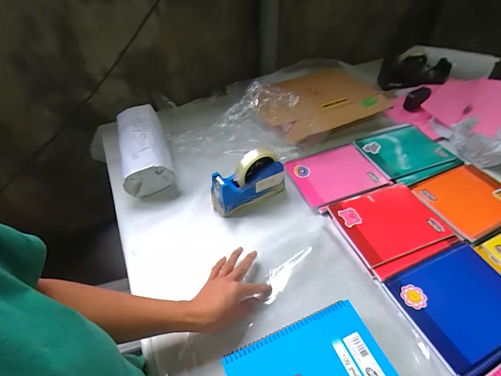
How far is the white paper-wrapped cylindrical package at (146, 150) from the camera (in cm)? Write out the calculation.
Edges: (134, 106), (151, 194)
Actual size ≈ 22.3 cm
Size in the image = √((151 - 134)² + (194 - 106)²) = 90 px
Focal length ≈ 280 px
Distance from the camera = focal length × actual size / size in the image = 280 × 22.3 / 90 = 69.4 cm
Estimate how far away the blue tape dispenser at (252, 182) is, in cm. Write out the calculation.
Edges: (211, 198), (283, 164)
Actual size ≈ 16.7 cm
Size in the image = √((283 - 211)² + (198 - 164)²) = 80 px
Distance from the camera = focal length × actual size / size in the image = 280 × 16.7 / 80 = 58.5 cm
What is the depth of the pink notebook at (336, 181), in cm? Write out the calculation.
Edges: (284, 164), (390, 182)
Actual size ≈ 25.5 cm
Size in the image = √((390 - 284)² + (182 - 164)²) = 108 px
Distance from the camera = focal length × actual size / size in the image = 280 × 25.5 / 108 = 66.1 cm
